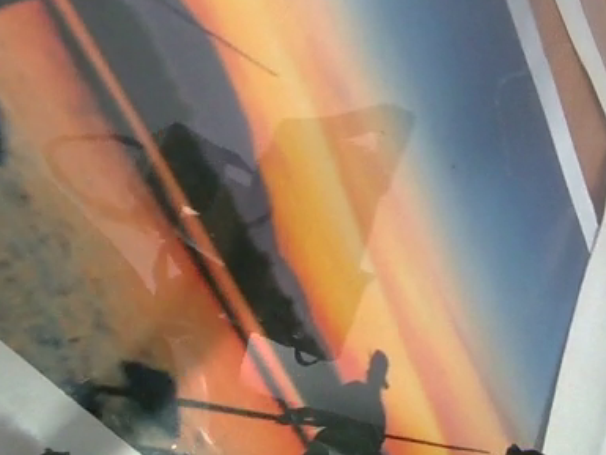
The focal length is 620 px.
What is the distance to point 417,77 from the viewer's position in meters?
0.182

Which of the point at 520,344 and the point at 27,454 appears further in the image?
the point at 520,344

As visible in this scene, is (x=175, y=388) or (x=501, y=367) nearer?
(x=175, y=388)

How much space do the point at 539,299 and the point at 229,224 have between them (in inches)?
5.78

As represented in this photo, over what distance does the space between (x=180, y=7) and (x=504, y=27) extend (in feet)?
0.475

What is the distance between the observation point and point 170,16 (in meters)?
0.120

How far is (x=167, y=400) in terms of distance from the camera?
0.110 meters

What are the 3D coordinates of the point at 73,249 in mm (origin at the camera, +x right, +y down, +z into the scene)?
(-38, 4, 101)

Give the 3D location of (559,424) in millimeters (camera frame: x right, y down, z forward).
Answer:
(98, 75, 233)

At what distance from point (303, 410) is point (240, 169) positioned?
0.179 ft

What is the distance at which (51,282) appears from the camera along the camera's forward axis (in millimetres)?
97

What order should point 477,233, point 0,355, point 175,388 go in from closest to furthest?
1. point 0,355
2. point 175,388
3. point 477,233

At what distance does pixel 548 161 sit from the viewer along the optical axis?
0.804 feet

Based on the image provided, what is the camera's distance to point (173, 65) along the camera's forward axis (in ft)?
0.393

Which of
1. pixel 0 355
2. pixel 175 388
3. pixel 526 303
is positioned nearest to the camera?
pixel 0 355

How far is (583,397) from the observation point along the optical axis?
25.1cm

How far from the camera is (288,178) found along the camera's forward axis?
139 mm

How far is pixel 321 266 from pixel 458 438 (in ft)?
0.252

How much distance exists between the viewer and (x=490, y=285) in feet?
0.662

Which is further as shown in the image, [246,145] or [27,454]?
[246,145]

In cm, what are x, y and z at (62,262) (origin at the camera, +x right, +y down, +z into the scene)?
(-3.9, 0.6, 9.9)

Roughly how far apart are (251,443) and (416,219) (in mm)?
81

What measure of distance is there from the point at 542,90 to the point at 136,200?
18.9cm
